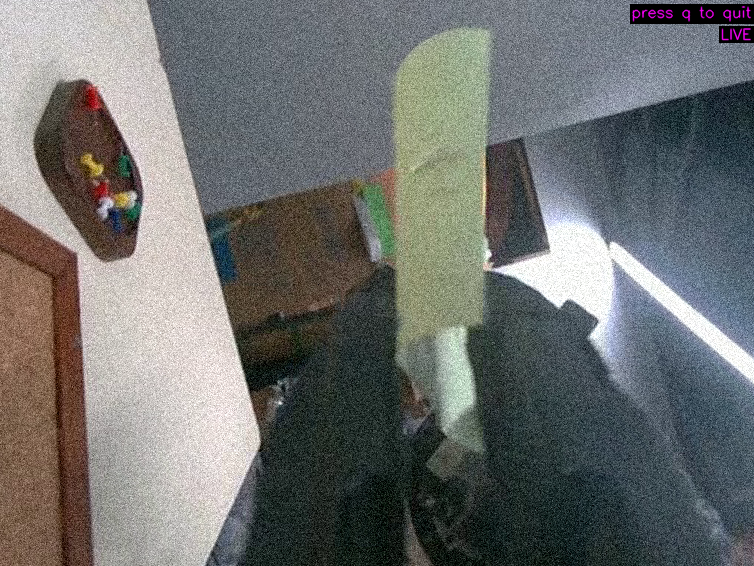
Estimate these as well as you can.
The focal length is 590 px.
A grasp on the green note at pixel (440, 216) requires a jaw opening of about 0.013 m.
